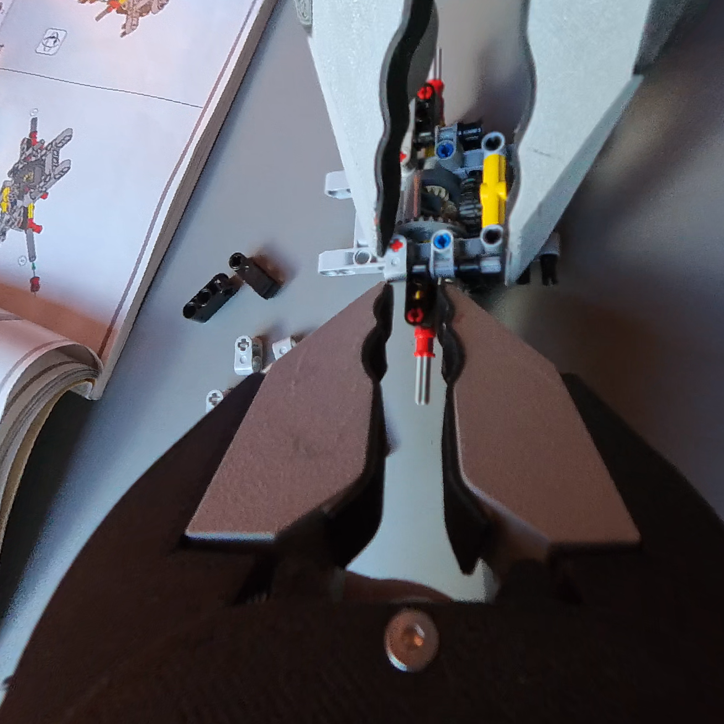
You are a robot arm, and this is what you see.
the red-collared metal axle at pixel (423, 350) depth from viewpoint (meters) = 0.145
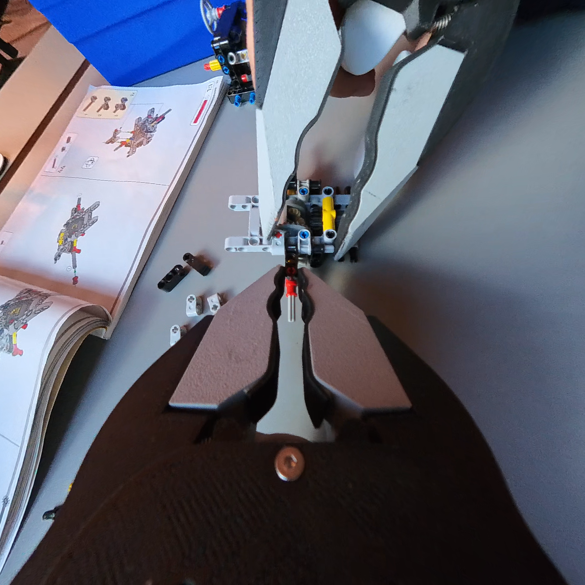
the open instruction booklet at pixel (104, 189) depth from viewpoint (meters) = 0.240
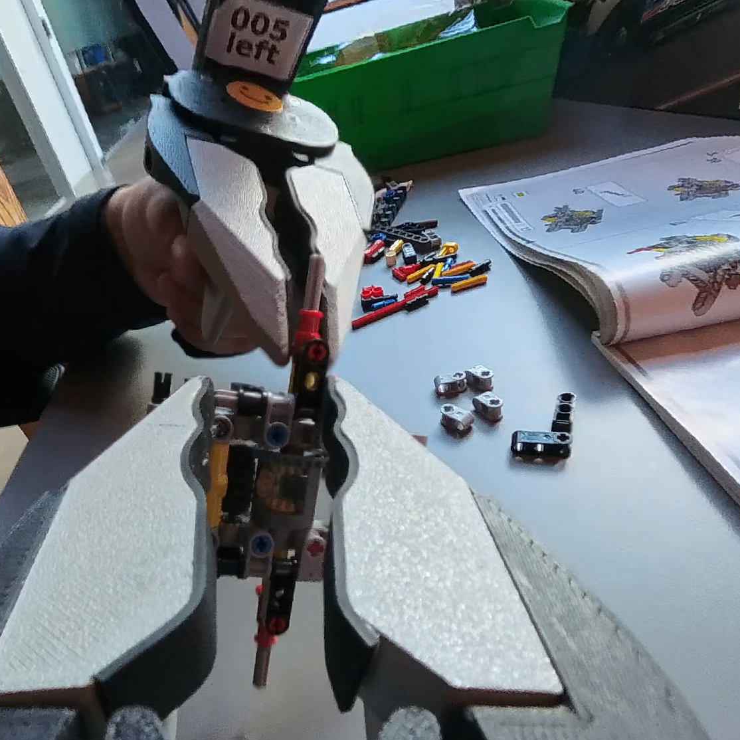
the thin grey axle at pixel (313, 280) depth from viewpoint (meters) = 0.156
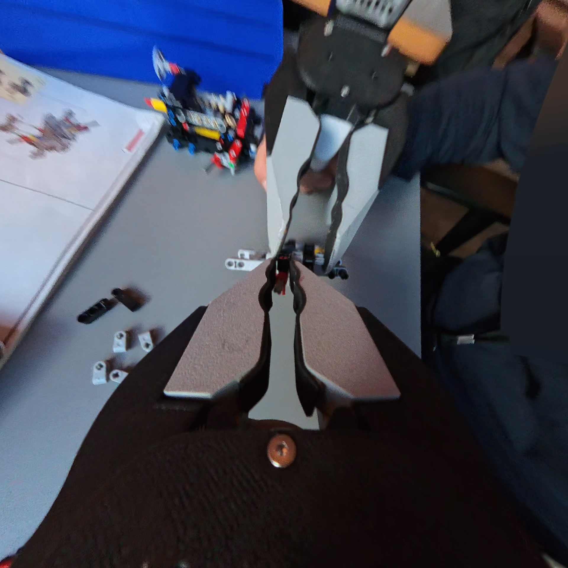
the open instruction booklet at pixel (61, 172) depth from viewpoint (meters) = 0.217
